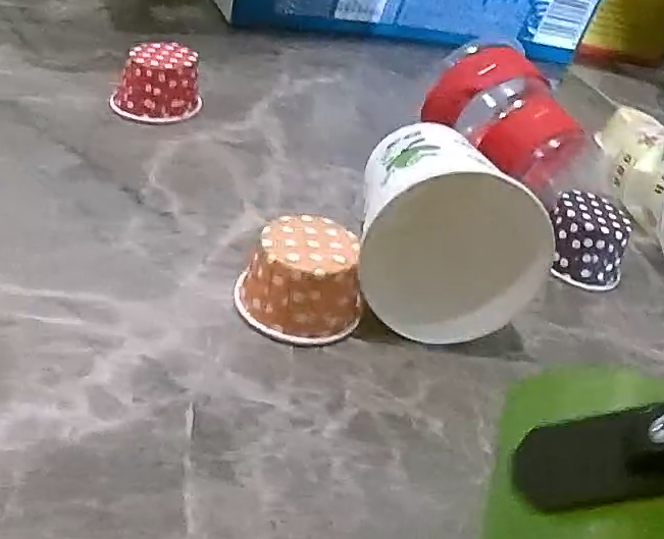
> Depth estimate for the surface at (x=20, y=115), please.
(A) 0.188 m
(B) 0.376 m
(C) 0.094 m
B
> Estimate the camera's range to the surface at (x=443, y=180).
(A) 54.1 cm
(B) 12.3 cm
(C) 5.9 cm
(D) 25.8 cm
D
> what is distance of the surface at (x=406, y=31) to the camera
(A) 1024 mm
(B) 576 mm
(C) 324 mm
B
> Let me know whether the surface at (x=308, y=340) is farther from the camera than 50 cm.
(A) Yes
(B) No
B
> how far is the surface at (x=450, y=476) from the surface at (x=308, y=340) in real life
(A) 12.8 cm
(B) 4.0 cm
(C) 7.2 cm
C
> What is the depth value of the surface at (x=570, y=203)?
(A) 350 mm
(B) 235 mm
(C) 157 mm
A
